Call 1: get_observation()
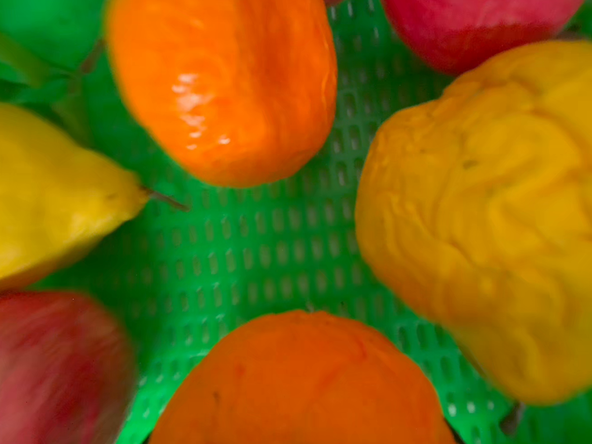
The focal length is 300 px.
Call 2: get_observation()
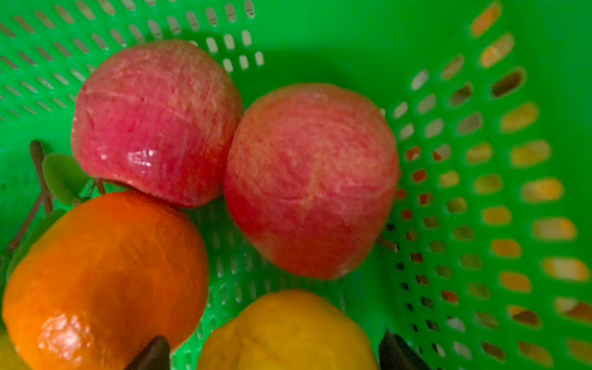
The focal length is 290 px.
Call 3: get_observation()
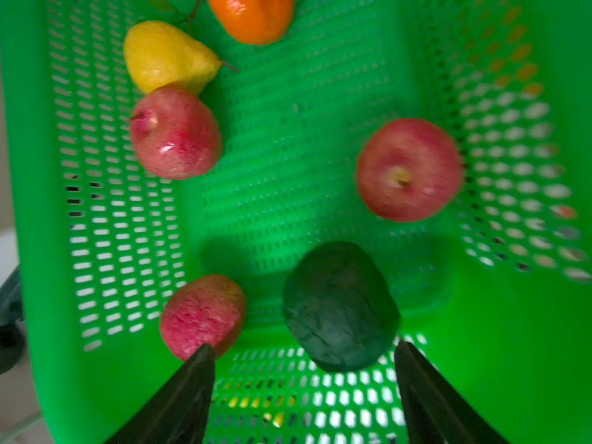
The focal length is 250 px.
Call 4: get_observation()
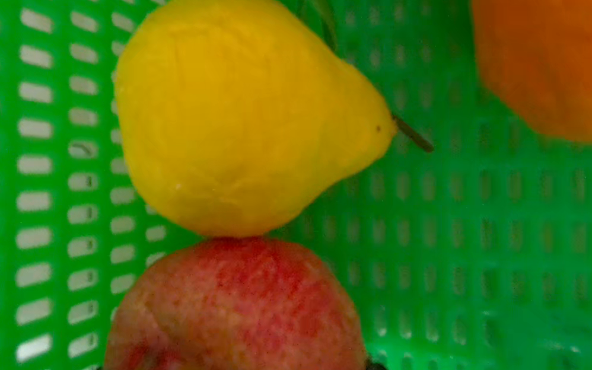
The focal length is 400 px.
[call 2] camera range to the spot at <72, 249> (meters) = 0.08
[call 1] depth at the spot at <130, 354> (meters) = 0.10
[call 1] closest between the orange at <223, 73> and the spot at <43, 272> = orange at <223, 73>
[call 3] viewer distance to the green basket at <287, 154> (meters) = 0.20
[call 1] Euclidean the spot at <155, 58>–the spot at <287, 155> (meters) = 0.04
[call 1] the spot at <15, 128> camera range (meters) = 0.08
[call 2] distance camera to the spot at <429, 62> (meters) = 0.09
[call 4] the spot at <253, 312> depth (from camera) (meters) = 0.07
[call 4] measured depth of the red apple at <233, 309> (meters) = 0.07
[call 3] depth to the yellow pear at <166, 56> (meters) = 0.18
